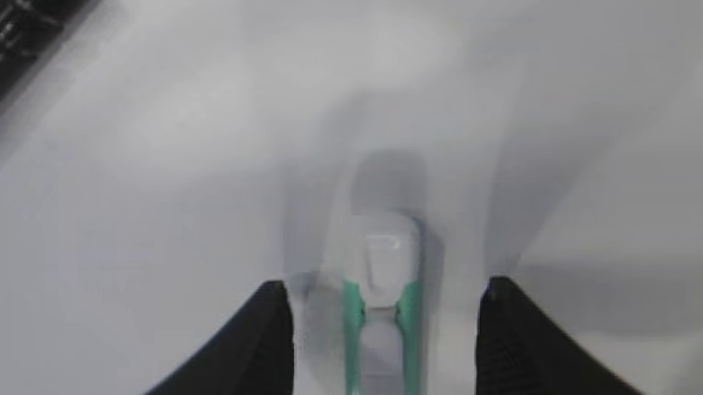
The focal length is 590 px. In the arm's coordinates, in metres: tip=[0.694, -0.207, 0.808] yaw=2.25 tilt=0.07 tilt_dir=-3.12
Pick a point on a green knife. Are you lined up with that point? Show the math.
Green knife: at (385, 340)
Going straight down, the gripper lands at: (382, 296)
Offset right in the image ≈ 0.000 m
Offset up in the image ≈ -0.008 m
Image right, in the arm's axes = (cos(yaw), sin(yaw)) = (cos(2.25), sin(2.25)) = (-0.628, 0.778)
Image up, in the arm's axes = (-sin(yaw), cos(yaw)) = (-0.778, -0.628)
Move = offset right * image right + offset up * image up = 0.000 * (-0.628, 0.778) + (-0.008) * (-0.778, -0.628) = (0.006, 0.005) m
Goal = tip + move = (0.694, -0.207) + (0.006, 0.005) = (0.700, -0.202) m
Distance to move = sqrt(0.006^2 + 0.005^2) = 0.008 m
Lined up (within 0.02 m)? 0.008 < 0.02, so yes
